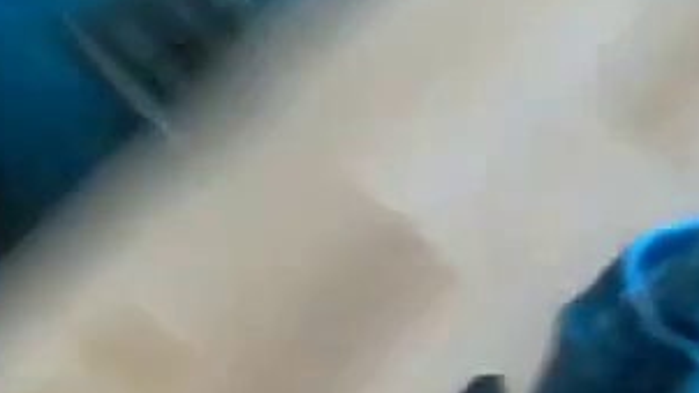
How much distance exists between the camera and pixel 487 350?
19.7 centimetres

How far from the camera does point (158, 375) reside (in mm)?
209

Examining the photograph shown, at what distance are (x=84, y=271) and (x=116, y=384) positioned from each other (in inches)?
1.47

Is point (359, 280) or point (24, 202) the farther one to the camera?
point (24, 202)

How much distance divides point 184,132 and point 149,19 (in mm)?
39

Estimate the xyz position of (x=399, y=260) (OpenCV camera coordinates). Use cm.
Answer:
(1.5, 1.8, 21.4)

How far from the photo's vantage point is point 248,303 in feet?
0.71

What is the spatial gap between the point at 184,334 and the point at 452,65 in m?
0.12

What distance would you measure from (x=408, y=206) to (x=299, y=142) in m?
0.04

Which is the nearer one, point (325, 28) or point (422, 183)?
point (422, 183)

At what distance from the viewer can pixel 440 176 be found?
226 mm

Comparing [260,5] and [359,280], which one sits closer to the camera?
[359,280]

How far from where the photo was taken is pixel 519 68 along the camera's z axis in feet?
0.80

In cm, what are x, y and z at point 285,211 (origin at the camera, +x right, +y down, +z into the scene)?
(-1.8, 0.5, 22.9)

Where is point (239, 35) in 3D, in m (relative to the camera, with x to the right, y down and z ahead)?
(-0.033, -0.049, 0.247)

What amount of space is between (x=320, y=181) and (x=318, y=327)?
4.7 centimetres

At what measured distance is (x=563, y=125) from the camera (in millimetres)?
229

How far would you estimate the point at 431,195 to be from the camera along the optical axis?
0.22m

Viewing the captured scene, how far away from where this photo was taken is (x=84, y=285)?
0.23 metres

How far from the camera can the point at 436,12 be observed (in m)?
0.26

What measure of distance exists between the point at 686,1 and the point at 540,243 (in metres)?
0.10
